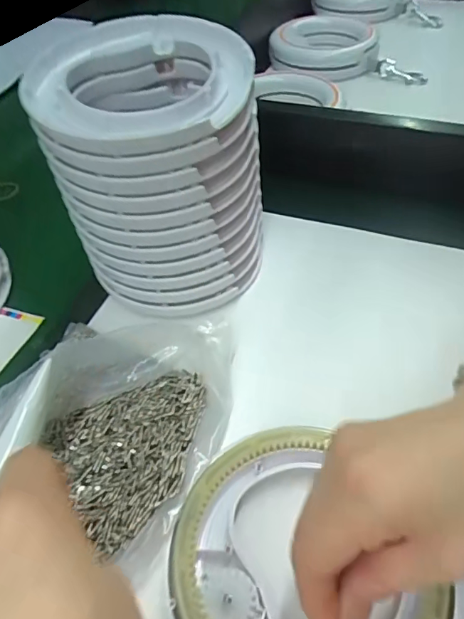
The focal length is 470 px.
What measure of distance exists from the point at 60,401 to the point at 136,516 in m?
0.089

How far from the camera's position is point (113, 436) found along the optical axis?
0.274m

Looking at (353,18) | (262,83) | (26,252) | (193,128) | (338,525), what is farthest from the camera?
(353,18)

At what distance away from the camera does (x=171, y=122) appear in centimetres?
25.1

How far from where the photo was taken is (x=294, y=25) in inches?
23.57

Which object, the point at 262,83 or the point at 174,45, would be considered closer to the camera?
the point at 174,45

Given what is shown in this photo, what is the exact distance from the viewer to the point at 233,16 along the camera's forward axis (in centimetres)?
88.1

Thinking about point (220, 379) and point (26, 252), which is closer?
point (220, 379)

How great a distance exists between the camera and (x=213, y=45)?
0.973 ft

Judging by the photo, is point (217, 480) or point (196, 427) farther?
point (196, 427)

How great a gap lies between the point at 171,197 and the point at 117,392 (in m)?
0.122

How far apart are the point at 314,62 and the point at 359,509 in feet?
1.759

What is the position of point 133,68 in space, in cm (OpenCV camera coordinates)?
(-6.3, -15.5, 30.4)

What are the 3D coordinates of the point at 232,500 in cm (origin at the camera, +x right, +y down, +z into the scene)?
(0.0, 9.9, 24.5)

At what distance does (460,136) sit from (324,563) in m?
0.315

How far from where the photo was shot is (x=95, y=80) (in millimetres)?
297

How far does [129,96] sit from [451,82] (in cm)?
71.4

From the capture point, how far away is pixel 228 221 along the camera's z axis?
12.19 inches

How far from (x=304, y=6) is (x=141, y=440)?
0.739 metres

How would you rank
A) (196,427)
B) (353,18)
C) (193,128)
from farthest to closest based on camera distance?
(353,18) → (196,427) → (193,128)

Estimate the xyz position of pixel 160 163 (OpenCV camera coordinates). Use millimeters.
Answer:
(-38, -78, 253)

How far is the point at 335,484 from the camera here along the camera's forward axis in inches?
6.72

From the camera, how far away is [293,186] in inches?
16.47
